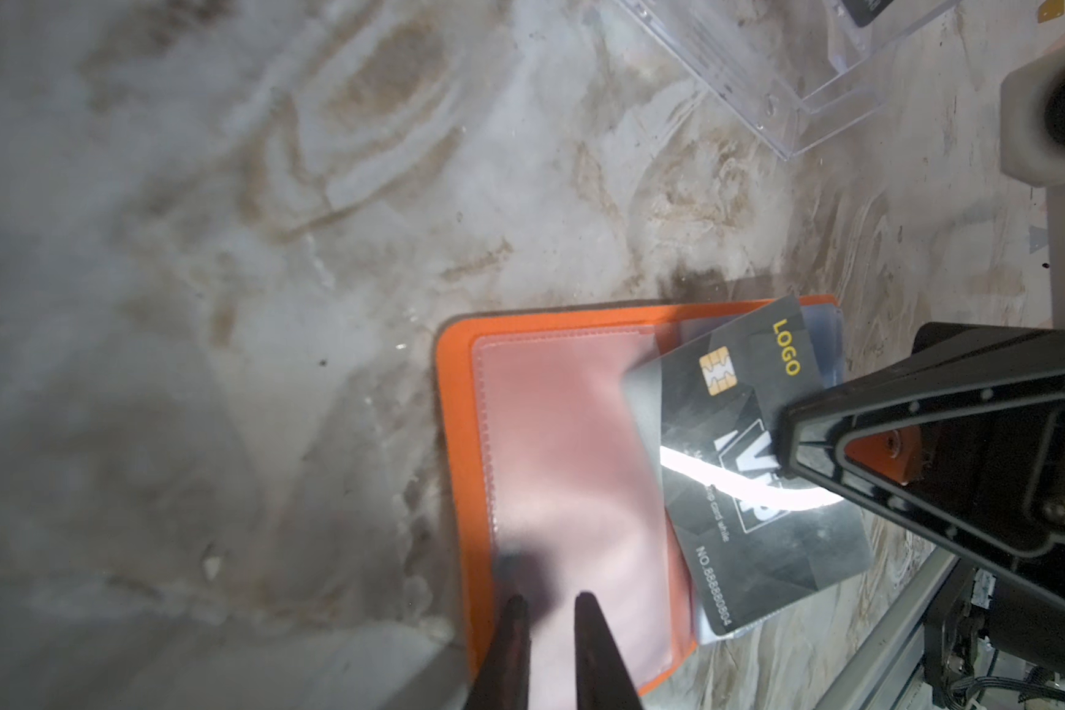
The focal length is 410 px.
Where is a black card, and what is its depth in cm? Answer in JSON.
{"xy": [765, 555], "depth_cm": 12.5}
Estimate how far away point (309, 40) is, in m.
0.072
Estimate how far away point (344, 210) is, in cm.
7.6
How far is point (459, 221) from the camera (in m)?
0.088
